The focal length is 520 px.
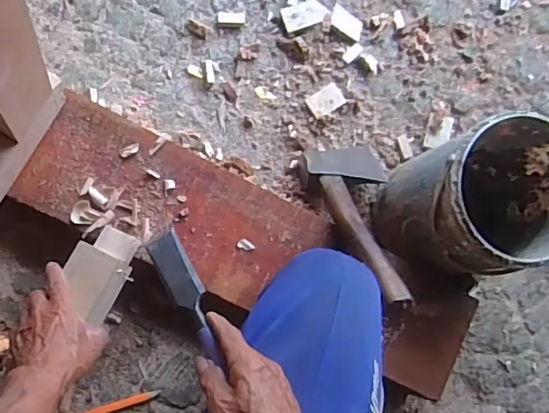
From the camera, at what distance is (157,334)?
2.235 ft

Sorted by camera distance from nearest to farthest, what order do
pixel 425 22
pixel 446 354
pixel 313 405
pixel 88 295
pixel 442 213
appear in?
1. pixel 313 405
2. pixel 88 295
3. pixel 442 213
4. pixel 446 354
5. pixel 425 22

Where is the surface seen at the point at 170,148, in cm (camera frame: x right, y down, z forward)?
(-13.5, -7.2, 66.0)

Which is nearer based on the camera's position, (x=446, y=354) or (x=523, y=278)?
(x=446, y=354)

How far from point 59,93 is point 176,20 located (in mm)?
240

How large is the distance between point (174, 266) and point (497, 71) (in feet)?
2.090

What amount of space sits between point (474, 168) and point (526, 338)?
270 mm

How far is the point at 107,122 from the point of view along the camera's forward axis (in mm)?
636

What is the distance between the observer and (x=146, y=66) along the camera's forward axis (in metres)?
0.744

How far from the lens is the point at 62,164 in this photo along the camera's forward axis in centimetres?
61.2

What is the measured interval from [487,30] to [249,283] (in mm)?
571

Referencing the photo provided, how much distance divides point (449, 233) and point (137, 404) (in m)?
0.449

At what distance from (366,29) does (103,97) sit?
41.2cm

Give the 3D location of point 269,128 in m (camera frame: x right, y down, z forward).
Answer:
(-0.013, -0.109, 0.787)

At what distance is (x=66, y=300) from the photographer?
542 mm

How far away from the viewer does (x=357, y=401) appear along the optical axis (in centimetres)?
51.0

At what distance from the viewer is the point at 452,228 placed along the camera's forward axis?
25.64 inches

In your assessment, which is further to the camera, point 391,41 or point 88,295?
point 391,41

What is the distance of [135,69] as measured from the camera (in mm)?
738

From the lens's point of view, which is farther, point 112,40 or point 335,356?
point 112,40

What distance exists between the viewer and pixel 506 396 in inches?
32.59

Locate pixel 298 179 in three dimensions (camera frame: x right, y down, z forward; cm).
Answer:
(2.9, -3.4, 77.7)

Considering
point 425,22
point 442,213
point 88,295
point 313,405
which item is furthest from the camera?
point 425,22
